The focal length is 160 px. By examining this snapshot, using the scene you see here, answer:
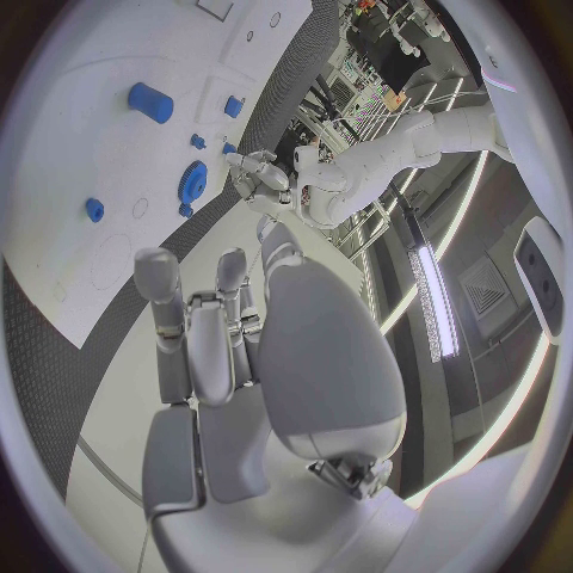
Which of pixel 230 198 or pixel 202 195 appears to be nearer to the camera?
pixel 202 195

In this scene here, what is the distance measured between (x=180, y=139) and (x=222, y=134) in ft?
0.337

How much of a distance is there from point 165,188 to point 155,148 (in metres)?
0.062

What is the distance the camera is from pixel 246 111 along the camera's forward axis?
232mm

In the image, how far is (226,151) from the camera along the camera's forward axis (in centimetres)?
26.0

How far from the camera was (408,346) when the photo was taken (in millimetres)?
1944

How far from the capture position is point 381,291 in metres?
2.404

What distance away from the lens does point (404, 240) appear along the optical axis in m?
2.225

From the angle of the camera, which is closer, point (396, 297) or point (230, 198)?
point (230, 198)

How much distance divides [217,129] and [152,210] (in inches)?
5.74

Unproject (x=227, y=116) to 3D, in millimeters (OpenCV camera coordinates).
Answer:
(-84, -215, 191)

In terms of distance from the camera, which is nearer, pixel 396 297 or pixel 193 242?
pixel 193 242

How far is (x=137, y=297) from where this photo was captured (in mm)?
245

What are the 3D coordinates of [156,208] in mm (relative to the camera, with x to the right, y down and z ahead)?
(-177, -90, 180)

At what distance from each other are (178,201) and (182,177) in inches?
1.54

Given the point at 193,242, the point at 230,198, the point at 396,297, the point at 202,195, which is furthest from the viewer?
the point at 396,297

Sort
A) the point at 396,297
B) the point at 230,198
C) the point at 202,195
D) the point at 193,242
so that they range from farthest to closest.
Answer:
1. the point at 396,297
2. the point at 230,198
3. the point at 193,242
4. the point at 202,195

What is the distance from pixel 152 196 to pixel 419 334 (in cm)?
281.7

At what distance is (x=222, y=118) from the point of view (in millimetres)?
186

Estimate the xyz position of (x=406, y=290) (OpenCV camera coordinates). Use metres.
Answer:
(1.933, 0.046, 2.054)

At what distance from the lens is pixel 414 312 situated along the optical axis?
1931mm

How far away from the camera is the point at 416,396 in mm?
1640

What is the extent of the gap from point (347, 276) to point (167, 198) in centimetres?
128.9
